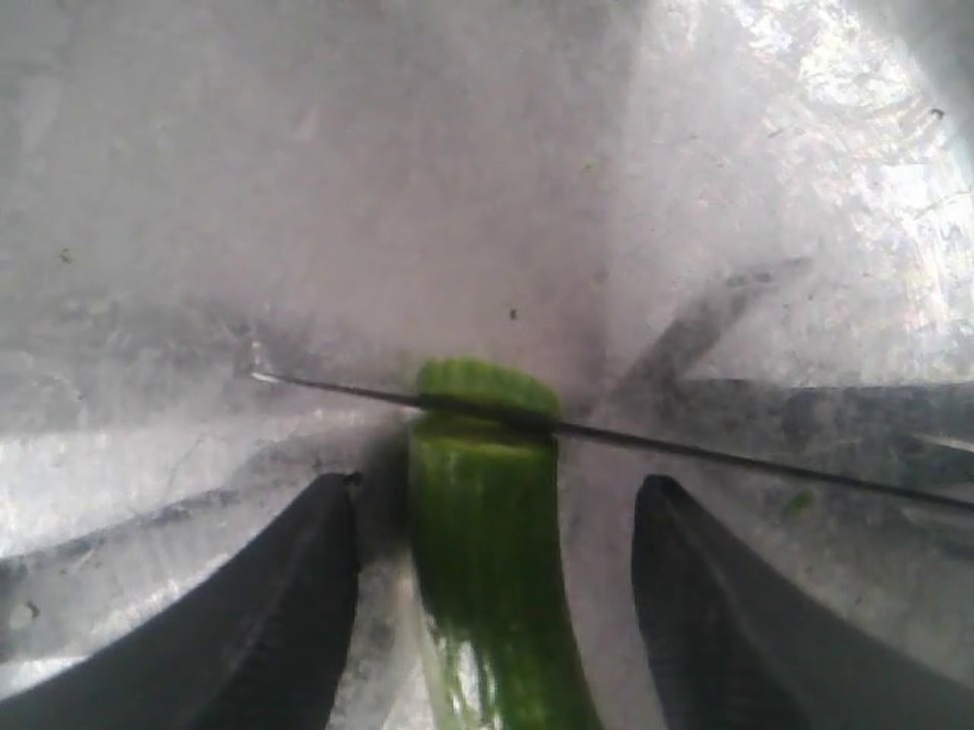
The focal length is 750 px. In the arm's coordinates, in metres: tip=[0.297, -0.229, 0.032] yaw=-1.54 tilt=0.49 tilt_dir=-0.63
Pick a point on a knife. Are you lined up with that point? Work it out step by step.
Knife: pixel (597, 434)
Going straight down, the gripper lands at: (495, 530)
Gap right in the image ≈ 0.026 m
Gap up in the image ≈ 0.013 m
Image right, in the arm's axes = (cos(yaw), sin(yaw)) = (cos(-1.54), sin(-1.54)) = (0.031, -1.000)
Image up, in the arm's axes = (-sin(yaw), cos(yaw)) = (1.000, 0.031)
Move = gap right * image right + gap up * image up = 0.026 * (0.031, -1.000) + 0.013 * (1.000, 0.031) = (0.014, -0.026) m
Goal = tip + move = (0.297, -0.229) + (0.014, -0.026) = (0.311, -0.255) m
Distance to move = sqrt(0.014^2 + (-0.026)^2) = 0.030 m
Lined up (within 0.02 m)? 0.030 >= 0.02, so no
